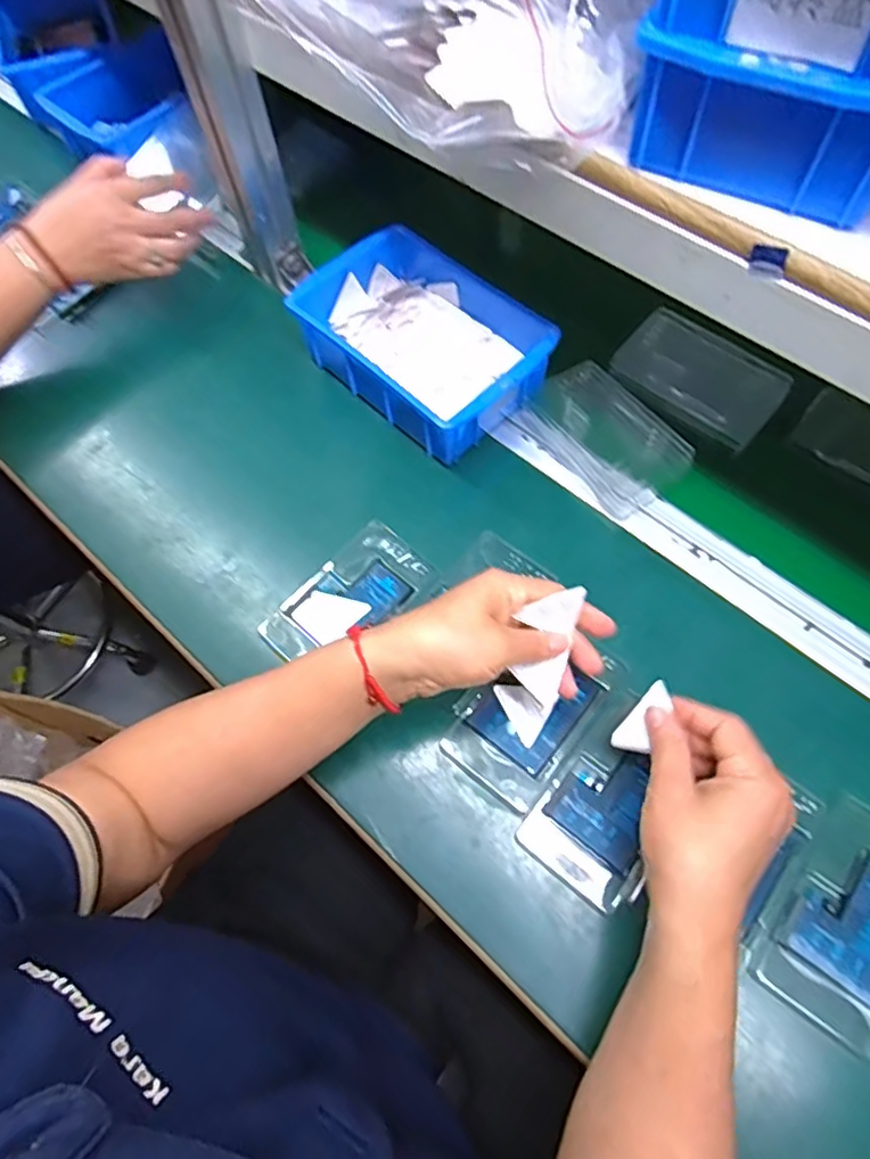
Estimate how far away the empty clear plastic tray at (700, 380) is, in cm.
54.9
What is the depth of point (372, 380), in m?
0.54
